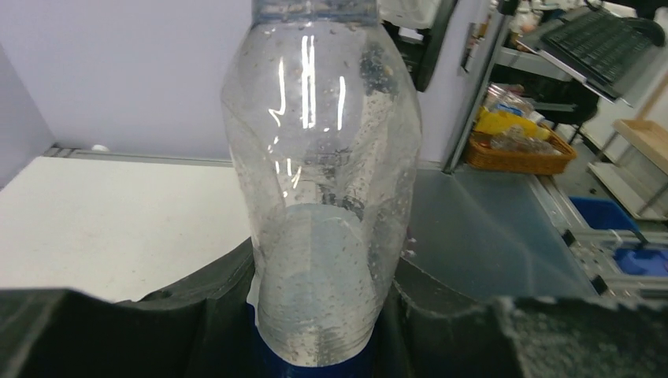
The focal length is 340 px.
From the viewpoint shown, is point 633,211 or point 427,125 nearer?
point 427,125

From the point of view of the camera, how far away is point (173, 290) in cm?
7.8

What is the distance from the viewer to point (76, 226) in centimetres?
67.7

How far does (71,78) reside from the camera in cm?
77.3

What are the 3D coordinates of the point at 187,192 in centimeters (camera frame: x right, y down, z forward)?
(-32.7, -0.2, 77.1)

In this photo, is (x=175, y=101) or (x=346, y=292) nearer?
(x=346, y=292)

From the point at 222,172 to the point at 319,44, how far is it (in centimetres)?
80.8

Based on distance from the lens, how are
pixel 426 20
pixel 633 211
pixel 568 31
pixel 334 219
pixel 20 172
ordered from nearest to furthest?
pixel 334 219
pixel 426 20
pixel 568 31
pixel 20 172
pixel 633 211

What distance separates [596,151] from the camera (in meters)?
2.400

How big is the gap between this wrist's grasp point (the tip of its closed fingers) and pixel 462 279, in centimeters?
59.0

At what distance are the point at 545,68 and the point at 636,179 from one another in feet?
6.652

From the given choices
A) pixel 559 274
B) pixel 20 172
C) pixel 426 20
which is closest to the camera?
pixel 426 20

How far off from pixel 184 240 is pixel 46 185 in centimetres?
37.2

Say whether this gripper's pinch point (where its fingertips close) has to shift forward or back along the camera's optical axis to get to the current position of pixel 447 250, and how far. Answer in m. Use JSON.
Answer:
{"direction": "forward", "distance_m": 0.558}

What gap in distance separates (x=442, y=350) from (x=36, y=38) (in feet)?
3.254

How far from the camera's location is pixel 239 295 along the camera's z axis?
0.082 meters

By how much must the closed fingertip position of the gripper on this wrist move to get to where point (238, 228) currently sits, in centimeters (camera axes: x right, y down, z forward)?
(-18.9, 5.7, 55.6)

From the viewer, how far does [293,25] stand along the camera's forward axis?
6.7 centimetres

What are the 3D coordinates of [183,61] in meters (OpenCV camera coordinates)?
(-0.328, -0.289, 0.745)

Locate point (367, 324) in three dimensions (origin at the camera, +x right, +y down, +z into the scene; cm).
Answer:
(0.9, 3.2, 8.3)

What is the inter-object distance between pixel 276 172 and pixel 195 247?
65.0 centimetres

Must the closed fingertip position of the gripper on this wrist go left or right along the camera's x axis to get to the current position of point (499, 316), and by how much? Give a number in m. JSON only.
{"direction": "right", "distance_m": 0.022}

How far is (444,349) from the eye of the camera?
0.048m

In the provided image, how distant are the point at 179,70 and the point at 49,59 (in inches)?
11.18

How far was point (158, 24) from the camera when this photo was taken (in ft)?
2.282

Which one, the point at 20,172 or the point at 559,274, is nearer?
the point at 559,274

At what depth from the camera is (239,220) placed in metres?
0.723
